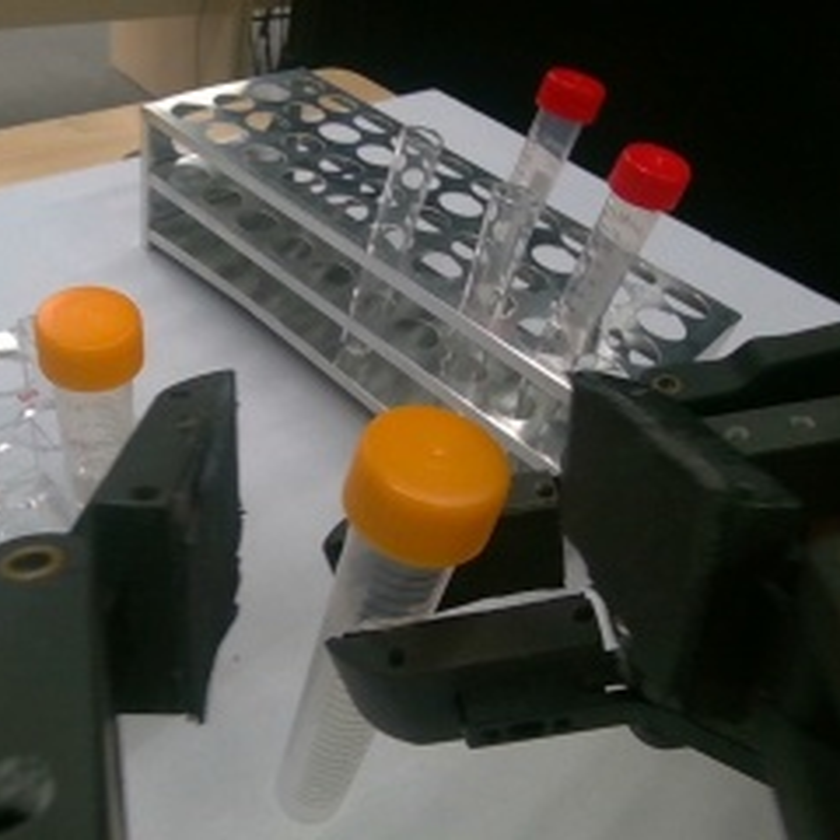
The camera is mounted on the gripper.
Checking the orange-capped tube located at (425, 491) against the red cap located at (652, 169), the farther from the camera turns out to be the red cap.
